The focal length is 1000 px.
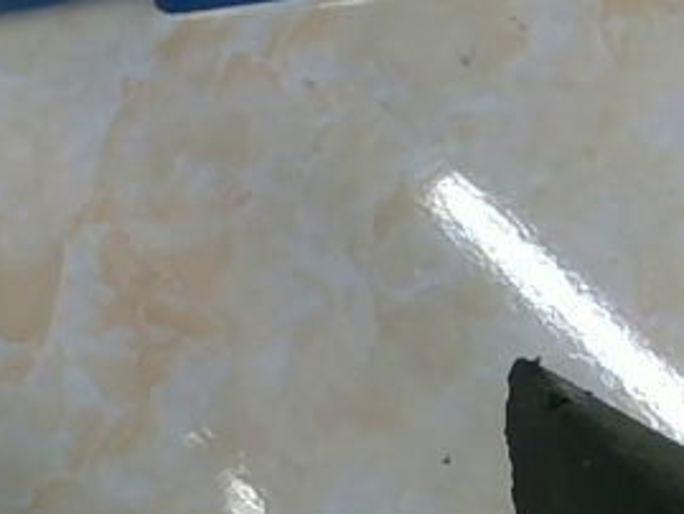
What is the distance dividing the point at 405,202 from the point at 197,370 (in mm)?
87

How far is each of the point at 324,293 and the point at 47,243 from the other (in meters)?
0.090

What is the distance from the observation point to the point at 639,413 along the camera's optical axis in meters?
0.326

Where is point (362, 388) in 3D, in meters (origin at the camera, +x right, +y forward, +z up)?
(0.005, 0.314, -0.041)

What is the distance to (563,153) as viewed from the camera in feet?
1.121

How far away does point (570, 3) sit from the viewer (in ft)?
1.164

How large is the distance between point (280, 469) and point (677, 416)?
126mm

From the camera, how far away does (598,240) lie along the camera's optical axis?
337 mm

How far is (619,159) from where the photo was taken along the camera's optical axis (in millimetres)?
344

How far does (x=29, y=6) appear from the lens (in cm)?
31.5

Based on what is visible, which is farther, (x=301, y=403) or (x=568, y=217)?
(x=568, y=217)

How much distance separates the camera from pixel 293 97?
13.04 inches

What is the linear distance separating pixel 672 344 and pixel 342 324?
0.106m

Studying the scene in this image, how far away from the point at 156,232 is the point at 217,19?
0.252 feet

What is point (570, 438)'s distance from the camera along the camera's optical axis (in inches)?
4.87

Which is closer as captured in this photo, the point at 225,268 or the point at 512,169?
the point at 225,268

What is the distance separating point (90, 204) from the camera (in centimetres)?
31.2

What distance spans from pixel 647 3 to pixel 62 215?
0.213m

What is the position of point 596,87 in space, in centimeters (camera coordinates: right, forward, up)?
(8.4, 34.9, 5.7)

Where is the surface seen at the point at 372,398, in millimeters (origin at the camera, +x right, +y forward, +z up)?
(9, 313, -44)

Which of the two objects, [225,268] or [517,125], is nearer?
[225,268]
